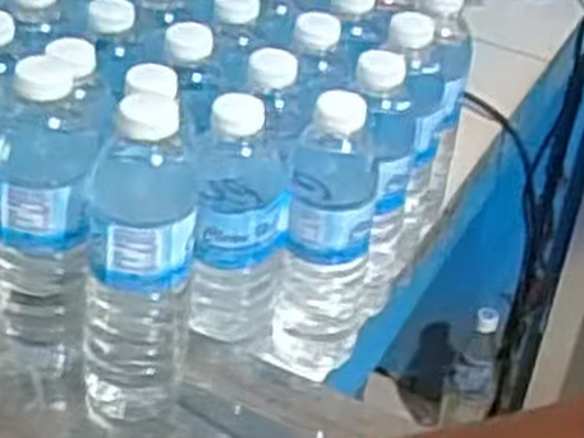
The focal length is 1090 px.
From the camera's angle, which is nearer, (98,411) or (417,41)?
(98,411)

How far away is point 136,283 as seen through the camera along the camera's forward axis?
601 millimetres

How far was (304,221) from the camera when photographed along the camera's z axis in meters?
0.684

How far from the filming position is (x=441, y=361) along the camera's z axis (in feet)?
6.057

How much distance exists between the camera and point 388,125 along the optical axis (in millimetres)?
743

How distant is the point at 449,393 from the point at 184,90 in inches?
41.37

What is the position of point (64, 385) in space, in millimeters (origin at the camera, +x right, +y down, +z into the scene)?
(-143, 105, 684)

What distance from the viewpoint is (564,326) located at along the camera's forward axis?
67.27 inches

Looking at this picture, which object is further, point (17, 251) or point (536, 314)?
point (536, 314)

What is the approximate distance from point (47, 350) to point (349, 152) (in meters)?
0.227

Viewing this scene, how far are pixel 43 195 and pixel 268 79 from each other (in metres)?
0.166

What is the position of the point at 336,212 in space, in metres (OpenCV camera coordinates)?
(0.028, -0.004, 0.676)

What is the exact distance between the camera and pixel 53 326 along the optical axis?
2.207 feet

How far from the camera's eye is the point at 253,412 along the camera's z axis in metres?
0.679

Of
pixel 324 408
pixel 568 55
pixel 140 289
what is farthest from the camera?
pixel 568 55

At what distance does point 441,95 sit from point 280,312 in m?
0.199

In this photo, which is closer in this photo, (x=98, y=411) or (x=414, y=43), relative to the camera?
(x=98, y=411)

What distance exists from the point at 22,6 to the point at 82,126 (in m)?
0.158

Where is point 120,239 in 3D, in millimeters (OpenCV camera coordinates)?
(-92, 11, 584)

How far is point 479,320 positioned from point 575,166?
27.1 centimetres

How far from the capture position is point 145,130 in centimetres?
56.7

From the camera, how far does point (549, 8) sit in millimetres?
1251

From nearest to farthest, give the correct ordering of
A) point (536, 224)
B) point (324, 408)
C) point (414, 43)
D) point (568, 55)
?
point (324, 408) < point (414, 43) < point (568, 55) < point (536, 224)
